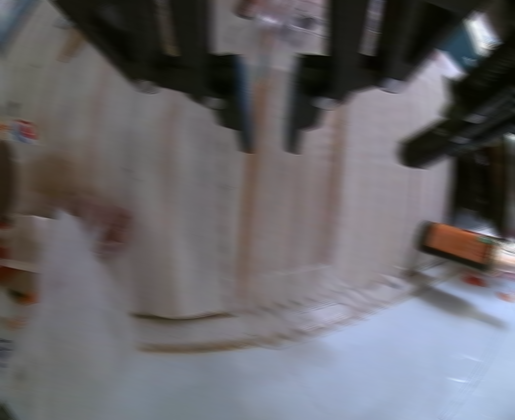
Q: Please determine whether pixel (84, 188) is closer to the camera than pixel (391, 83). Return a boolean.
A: False
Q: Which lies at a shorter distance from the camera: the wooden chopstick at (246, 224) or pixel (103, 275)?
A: Pixel (103, 275).
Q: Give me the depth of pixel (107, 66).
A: 0.152 metres.
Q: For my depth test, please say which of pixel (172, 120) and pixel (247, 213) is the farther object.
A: Pixel (247, 213).
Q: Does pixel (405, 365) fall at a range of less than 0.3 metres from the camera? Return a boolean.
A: True
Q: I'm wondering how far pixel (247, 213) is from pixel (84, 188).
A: 0.169 metres.
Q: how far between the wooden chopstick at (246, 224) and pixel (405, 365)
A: 0.223 metres.
